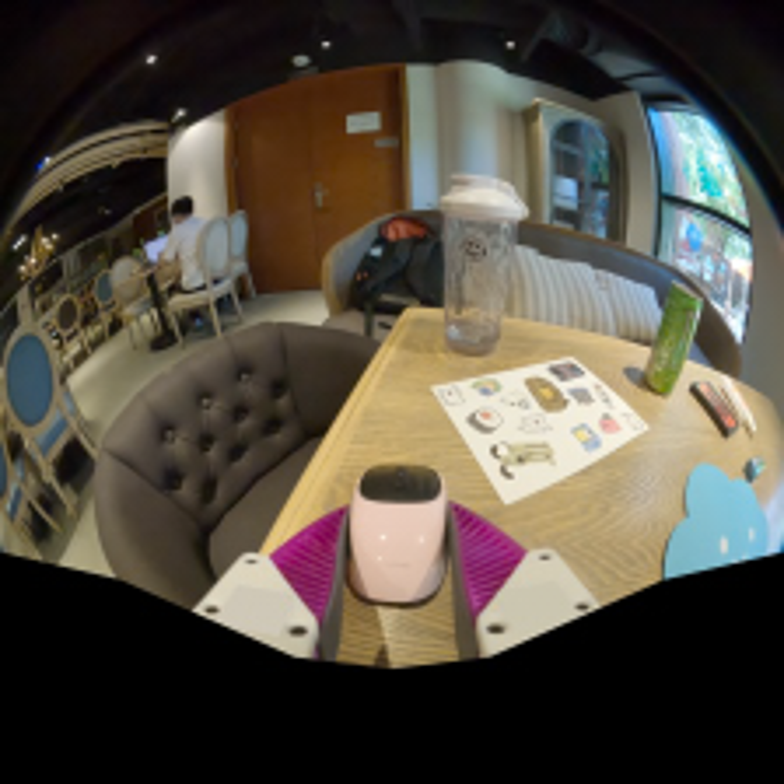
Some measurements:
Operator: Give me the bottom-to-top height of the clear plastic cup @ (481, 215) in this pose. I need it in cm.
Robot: 20.7 cm
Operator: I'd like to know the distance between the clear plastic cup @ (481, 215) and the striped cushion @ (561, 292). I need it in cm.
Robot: 88.1 cm
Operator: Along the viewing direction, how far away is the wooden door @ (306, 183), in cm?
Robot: 236.5 cm
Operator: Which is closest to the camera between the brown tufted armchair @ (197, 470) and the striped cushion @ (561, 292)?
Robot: the brown tufted armchair
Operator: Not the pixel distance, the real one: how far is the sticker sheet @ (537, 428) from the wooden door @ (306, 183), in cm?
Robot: 308.5 cm
